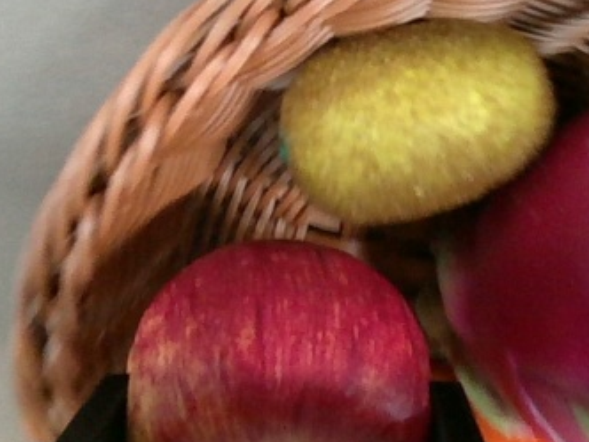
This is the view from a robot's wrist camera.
Give the pixel coordinates of the red apple. If something is missing from the image, reply 'can't see it'.
Answer:
(275, 398)
For this image, determine the depth of the wicker basket at (282, 6). Roughly is fine. Spell it out. If something is missing from the image, reply 'can't see it'.
Answer:
one hundred forty millimetres
Give me the width of the kiwi at (417, 119), please. Roughly is fine. Spell it out. If something is missing from the image, reply 'can't see it'.
Answer:
forty-four millimetres
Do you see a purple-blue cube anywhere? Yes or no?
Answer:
no
